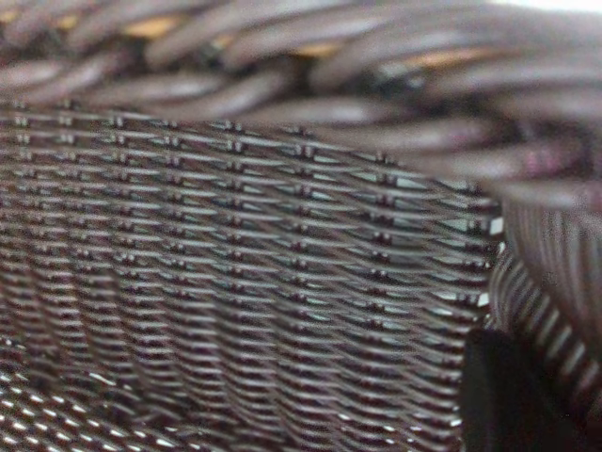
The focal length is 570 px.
viewer distance to point (517, 366):
4.1in
viewer distance to point (517, 407):
3.7in
viewer distance to point (598, 382):
3.9in
viewer distance to point (460, 329):
6.6in
viewer distance to point (497, 379):
4.0in
viewer distance to point (522, 389):
3.8in
distance between point (460, 329) and point (598, 382):
2.7in
